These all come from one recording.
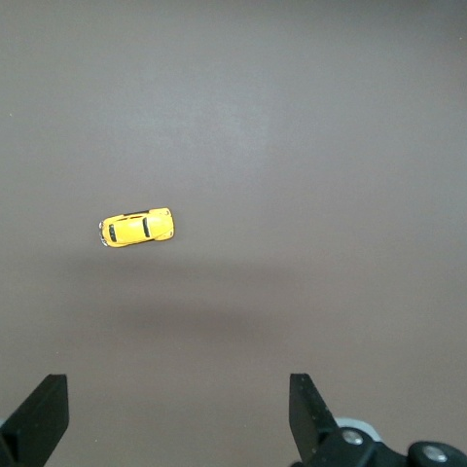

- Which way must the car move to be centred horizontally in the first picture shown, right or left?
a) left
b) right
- b
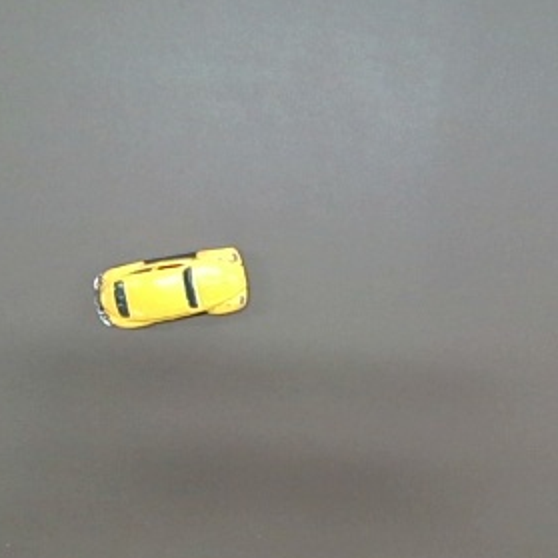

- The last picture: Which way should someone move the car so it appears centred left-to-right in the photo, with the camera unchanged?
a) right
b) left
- a
